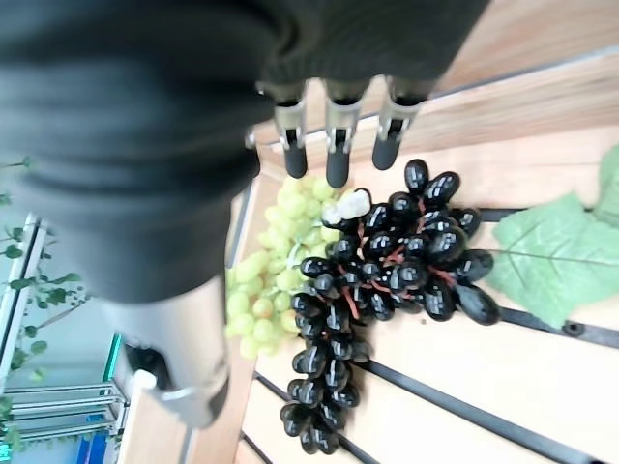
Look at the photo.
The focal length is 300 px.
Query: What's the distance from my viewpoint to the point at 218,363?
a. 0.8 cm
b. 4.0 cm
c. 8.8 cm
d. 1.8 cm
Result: c
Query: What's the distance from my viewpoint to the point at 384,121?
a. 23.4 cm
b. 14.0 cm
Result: b
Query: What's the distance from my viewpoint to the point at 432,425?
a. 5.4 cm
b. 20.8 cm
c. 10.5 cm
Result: b
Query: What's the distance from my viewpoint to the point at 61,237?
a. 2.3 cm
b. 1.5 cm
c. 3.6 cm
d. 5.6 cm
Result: d
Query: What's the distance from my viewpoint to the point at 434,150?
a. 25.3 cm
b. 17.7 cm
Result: a
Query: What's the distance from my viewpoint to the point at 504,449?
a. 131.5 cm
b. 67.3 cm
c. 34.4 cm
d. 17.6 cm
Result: d
